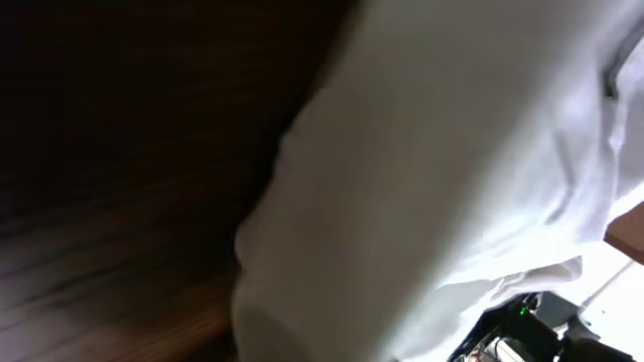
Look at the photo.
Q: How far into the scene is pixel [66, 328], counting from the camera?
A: Roughly 0.058 metres from the viewpoint.
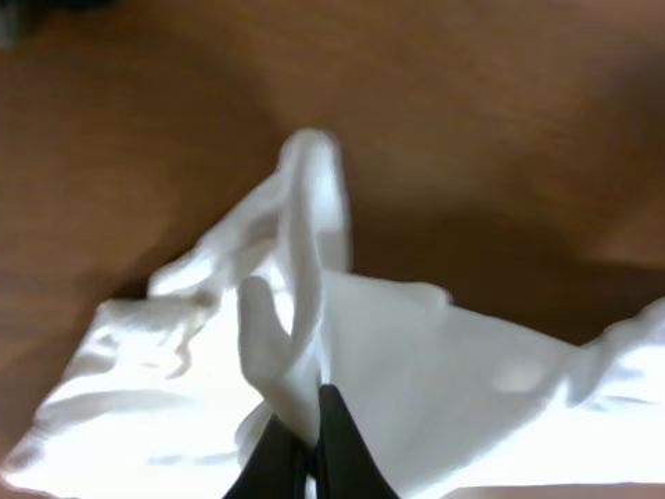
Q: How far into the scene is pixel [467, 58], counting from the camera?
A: Roughly 0.289 metres from the viewpoint.
